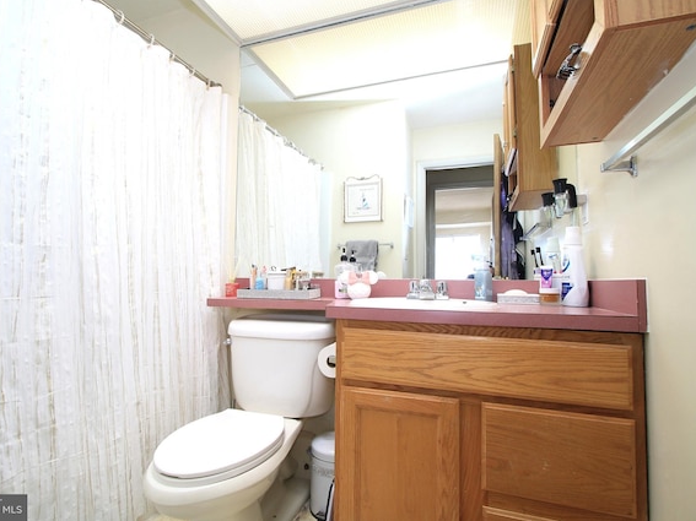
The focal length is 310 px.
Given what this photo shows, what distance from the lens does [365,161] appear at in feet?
5.12

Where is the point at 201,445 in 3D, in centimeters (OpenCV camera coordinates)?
(-47, 59, 98)

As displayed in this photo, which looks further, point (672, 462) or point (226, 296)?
point (226, 296)

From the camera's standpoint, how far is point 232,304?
1359 mm

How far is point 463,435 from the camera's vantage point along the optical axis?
826 millimetres

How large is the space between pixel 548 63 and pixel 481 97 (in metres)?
0.67

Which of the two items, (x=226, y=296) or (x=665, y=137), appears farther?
(x=226, y=296)

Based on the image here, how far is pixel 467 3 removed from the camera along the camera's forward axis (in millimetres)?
1360

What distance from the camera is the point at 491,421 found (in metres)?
0.79

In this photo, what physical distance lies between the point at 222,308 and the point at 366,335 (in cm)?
93

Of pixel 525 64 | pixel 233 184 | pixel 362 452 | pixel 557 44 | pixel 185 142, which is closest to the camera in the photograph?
pixel 557 44

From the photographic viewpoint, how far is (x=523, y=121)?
1.11 m

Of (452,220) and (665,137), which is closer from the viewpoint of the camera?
(665,137)

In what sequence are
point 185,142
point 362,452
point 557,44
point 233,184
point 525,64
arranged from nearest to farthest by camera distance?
point 557,44 → point 362,452 → point 525,64 → point 185,142 → point 233,184

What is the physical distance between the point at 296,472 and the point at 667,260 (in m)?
1.61

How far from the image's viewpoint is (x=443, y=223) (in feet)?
4.65

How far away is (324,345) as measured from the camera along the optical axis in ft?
4.09

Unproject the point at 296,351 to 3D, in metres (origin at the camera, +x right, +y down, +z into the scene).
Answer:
(-0.21, 0.36, 1.24)

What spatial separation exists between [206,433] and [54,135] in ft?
3.49

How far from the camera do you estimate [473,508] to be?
0.81 meters

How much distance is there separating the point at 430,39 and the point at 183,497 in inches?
77.1

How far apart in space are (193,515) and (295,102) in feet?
5.95

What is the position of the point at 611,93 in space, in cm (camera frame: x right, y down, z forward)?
(54, -34, 67)
